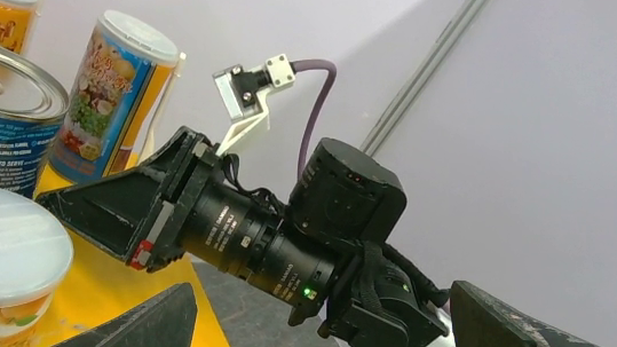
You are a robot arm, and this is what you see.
1. Forward distance along the tool axis, fingertips to the silver-topped cylindrical can @ column 12, row 105? (in cm)
Only counting the approach direction, the silver-topped cylindrical can @ column 12, row 105 is forward of the fingertip plane by 13.7 cm.
2. State the lateral offset of the silver-topped cylindrical can @ column 12, row 105 with respect to the gripper tips. (in cm)
The lateral offset of the silver-topped cylindrical can @ column 12, row 105 from the gripper fingertips is 17.6 cm left.
